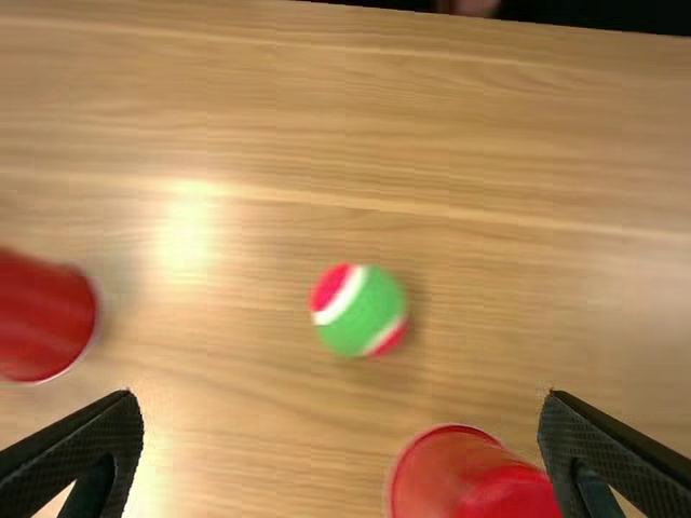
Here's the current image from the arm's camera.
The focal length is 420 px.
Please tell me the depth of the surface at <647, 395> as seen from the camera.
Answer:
11.9in
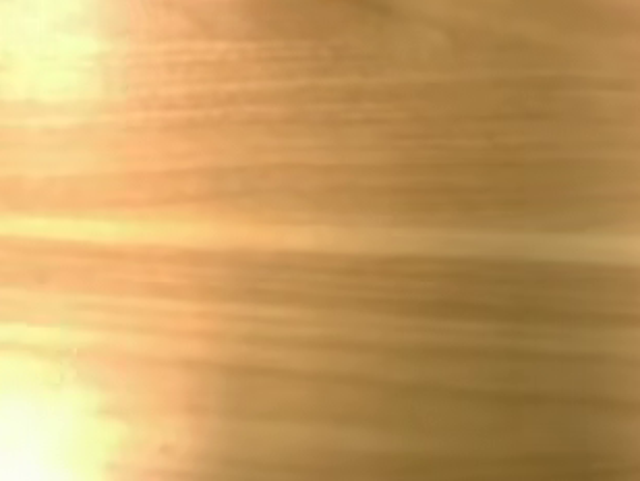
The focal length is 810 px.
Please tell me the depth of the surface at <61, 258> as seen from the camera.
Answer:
12.1in
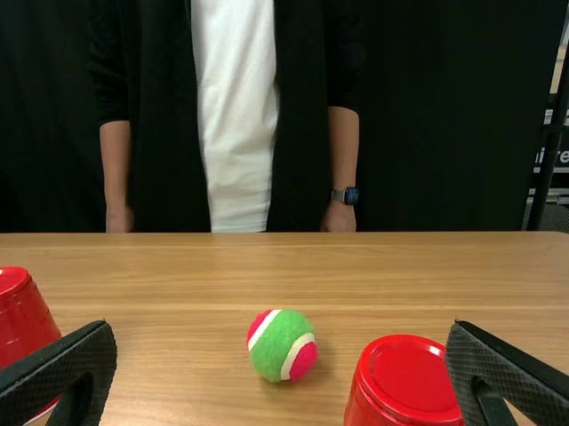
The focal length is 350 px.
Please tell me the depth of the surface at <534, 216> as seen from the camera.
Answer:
40.7in
